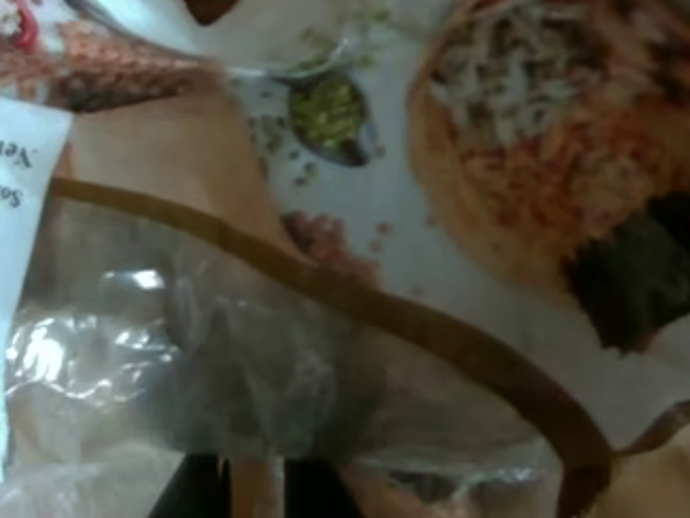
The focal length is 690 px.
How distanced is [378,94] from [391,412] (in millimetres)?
38

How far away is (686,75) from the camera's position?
70 mm

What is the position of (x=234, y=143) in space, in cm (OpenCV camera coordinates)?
(-1.3, -1.3, 7.9)

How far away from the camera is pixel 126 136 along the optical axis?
7.9 cm

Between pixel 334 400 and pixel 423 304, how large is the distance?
0.016 m

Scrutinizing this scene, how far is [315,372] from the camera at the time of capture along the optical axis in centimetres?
8.4

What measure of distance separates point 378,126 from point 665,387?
43 millimetres

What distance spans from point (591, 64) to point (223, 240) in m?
0.044

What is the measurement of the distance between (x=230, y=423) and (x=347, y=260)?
25 millimetres

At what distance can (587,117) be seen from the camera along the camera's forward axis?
0.073 m

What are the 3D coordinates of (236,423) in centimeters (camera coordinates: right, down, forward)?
(-1.4, 2.0, 8.5)

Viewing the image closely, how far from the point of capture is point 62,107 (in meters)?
0.080

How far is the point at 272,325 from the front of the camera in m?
0.083

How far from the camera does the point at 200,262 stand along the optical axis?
0.082 meters

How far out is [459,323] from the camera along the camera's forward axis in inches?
3.24

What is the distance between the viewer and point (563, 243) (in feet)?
0.253

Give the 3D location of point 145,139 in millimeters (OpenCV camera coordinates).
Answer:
(-24, -14, 79)
